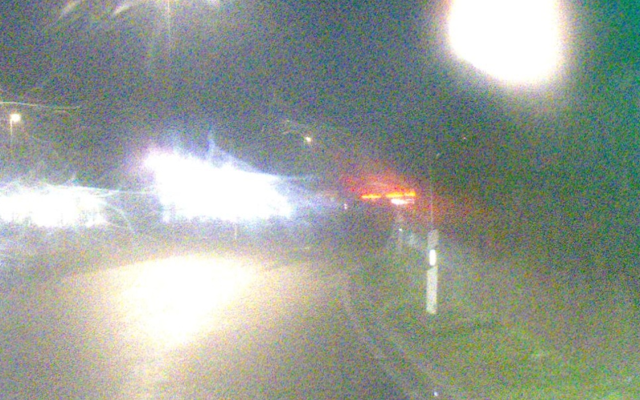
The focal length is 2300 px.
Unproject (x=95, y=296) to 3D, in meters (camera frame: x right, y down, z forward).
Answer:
(-6.72, 2.88, 68.70)

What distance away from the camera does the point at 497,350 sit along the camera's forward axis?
2043 cm

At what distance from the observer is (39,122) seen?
225 ft

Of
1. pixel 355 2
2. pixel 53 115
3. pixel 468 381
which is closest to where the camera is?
pixel 468 381

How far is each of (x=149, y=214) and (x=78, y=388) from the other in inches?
1975

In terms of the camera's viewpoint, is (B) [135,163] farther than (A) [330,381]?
Yes

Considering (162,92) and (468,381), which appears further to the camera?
(162,92)

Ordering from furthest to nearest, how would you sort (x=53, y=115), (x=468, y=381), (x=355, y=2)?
(x=53, y=115) > (x=355, y=2) > (x=468, y=381)

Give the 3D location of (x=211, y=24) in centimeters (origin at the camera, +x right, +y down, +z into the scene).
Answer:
(-326, -523, 6882)

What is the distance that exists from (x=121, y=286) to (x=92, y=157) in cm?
397

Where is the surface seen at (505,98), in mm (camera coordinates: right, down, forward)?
(1841, -1000, 22834)

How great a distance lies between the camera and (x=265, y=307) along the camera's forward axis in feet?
227

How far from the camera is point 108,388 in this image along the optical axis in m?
18.8

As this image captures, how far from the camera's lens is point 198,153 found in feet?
226

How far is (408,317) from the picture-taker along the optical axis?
93.0 feet

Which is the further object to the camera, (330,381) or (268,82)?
(268,82)

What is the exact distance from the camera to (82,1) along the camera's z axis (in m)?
68.4

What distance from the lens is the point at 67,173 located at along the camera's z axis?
68.6 m

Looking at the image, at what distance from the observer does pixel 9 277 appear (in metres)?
39.3

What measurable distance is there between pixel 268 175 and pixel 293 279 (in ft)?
10.5

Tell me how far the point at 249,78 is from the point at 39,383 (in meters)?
50.2

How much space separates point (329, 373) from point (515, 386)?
13.1 feet

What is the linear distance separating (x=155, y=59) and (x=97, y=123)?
2.58 meters
